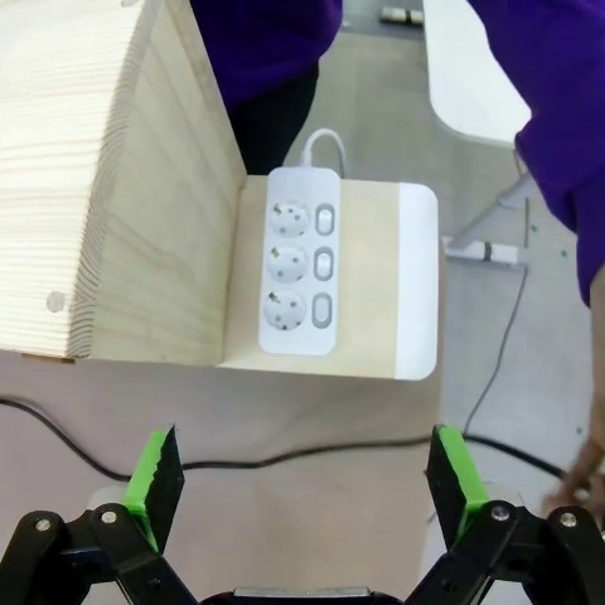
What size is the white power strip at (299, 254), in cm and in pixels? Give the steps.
Actual size ≈ 17.7 cm
Opposite edges: (297, 354), (302, 166)
Size in pixels = √((302 − 297)² + (354 − 166)²) = 188 px
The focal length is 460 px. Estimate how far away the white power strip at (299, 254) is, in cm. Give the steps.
Depth = focal length × actual size / size in pixels = 460 × 17.7 / 188 = 43.3 cm
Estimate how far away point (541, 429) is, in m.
1.326
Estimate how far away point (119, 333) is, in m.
0.194
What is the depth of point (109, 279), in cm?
17.8
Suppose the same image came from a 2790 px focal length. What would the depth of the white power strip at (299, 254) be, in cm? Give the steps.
Depth = focal length × actual size / size in pixels = 2790 × 17.7 / 188 = 262.7 cm
